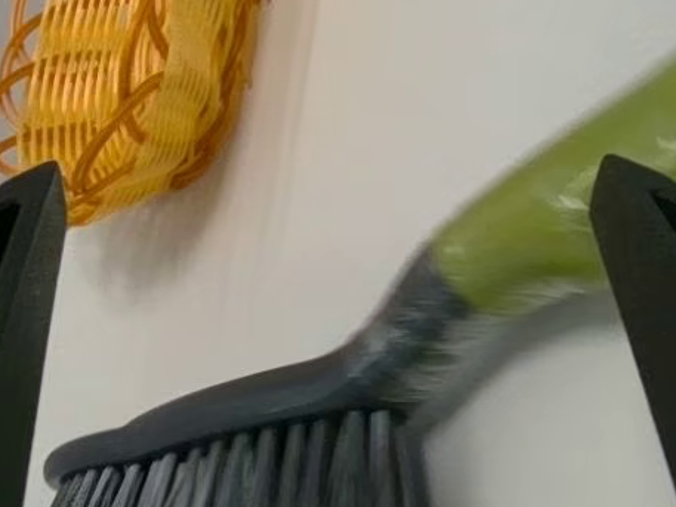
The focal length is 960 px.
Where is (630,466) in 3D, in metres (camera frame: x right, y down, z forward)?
(0.056, 0.041, 0.188)

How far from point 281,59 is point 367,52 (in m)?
0.044

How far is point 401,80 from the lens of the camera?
0.265 meters

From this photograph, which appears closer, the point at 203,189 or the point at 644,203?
the point at 644,203

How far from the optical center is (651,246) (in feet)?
0.349

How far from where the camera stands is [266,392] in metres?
0.233

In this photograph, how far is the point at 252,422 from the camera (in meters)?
0.235

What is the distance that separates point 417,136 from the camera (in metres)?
0.255

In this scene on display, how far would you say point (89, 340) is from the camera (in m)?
0.382

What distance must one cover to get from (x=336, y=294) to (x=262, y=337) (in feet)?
0.114

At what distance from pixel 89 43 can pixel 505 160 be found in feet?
0.673

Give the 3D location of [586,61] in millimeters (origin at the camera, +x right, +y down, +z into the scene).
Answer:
(55, -43, 216)

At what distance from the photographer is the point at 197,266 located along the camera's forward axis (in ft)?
1.078

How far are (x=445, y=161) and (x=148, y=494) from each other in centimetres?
11.7

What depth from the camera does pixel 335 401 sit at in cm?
22.2

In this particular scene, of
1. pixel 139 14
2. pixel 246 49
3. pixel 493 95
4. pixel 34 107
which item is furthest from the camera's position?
pixel 34 107

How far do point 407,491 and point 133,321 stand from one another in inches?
6.60

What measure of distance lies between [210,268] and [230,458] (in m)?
0.097

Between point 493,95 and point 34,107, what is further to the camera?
point 34,107

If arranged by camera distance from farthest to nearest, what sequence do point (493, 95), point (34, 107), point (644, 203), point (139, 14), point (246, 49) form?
point (34, 107) > point (246, 49) > point (139, 14) > point (493, 95) > point (644, 203)

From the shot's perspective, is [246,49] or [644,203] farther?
[246,49]

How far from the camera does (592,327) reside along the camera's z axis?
200 millimetres

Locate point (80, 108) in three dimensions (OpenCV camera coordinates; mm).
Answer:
(-100, -56, 362)
